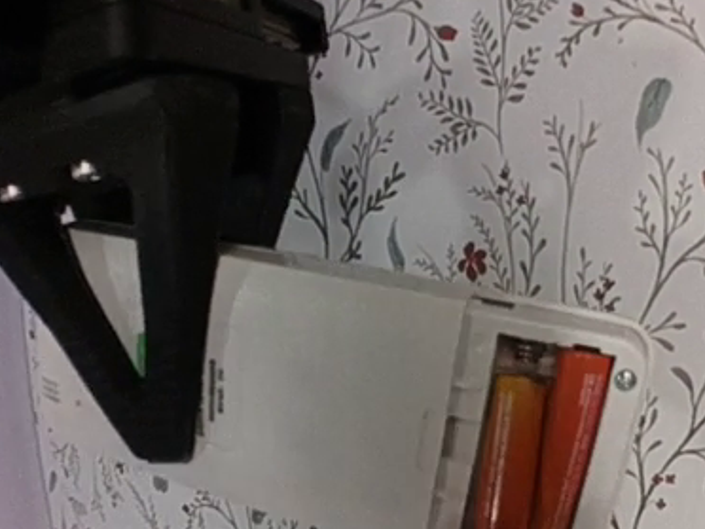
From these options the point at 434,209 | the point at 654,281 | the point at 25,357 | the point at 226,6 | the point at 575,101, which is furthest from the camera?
the point at 25,357

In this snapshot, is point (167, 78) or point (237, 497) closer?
point (167, 78)

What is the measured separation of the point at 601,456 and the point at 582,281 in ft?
0.43

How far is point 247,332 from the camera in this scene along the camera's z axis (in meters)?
0.12

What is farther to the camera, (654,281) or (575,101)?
(575,101)

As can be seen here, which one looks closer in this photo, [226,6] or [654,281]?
[226,6]

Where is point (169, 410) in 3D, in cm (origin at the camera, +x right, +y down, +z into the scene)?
(-3.8, 2.9, 12.8)

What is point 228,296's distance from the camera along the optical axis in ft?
0.41

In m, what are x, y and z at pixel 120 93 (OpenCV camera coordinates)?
(-0.038, -0.028, 0.100)

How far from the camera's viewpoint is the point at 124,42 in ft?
0.30

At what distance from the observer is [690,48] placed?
0.668 ft

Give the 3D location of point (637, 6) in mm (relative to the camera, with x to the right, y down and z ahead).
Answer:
(105, -100, 216)

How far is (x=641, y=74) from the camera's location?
216 mm

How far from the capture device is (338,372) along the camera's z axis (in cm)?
11.9

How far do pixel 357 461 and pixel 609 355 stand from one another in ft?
0.17

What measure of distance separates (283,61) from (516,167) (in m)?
0.14

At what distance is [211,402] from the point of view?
13.0 centimetres

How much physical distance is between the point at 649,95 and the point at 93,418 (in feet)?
0.68

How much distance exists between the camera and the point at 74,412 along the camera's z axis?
0.479 ft

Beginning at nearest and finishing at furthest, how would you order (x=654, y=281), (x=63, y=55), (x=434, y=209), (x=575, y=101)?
(x=63, y=55) → (x=654, y=281) → (x=575, y=101) → (x=434, y=209)

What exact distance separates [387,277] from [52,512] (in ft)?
1.78

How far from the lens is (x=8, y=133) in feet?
0.36

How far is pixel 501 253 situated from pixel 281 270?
149 millimetres
